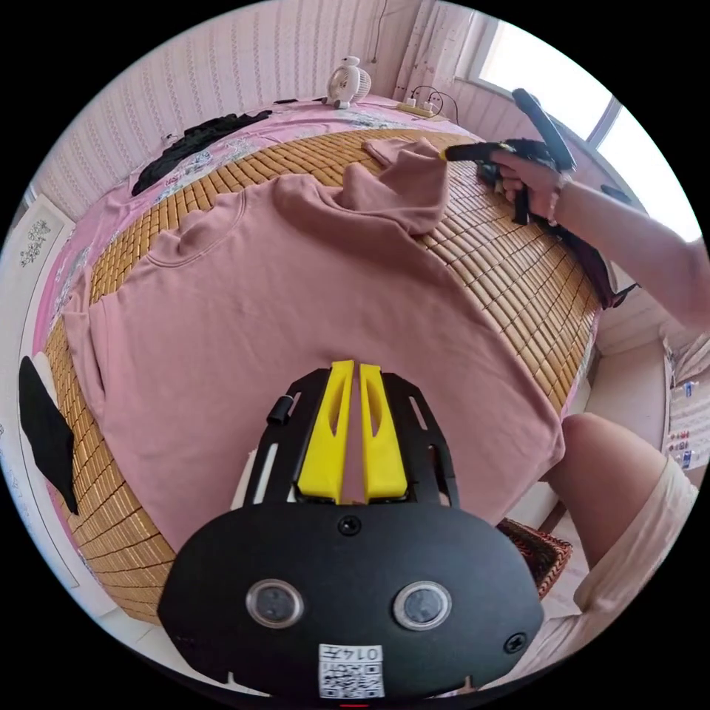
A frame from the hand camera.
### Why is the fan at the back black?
The fan isn't black; it is white.

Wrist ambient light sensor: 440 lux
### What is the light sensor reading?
The wrist ambient light sensor reads 440 lux.

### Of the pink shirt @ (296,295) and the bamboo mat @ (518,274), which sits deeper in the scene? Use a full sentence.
Of the pair the pink shirt @ (296,295) and the bamboo mat @ (518,274), the one farther out is the bamboo mat.

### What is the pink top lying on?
The pink top is lying on a woven bamboo-style mat on the bed.

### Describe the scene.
A bedroom with patterned wallpaper and a bright window is seen from a black gripper with yellow jaws. A garment is spread out on a bed, and a person's hand holds a second black gripper at the right. Some dark cloth and a small fan are toward the back.

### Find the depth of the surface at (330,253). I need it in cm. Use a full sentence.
The camera is separated from the surface at (330,253) by 31.7 cm.

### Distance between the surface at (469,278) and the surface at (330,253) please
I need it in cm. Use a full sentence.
A straight line from the surface at (469,278) to the surface at (330,253) would be 26.1 cm long.

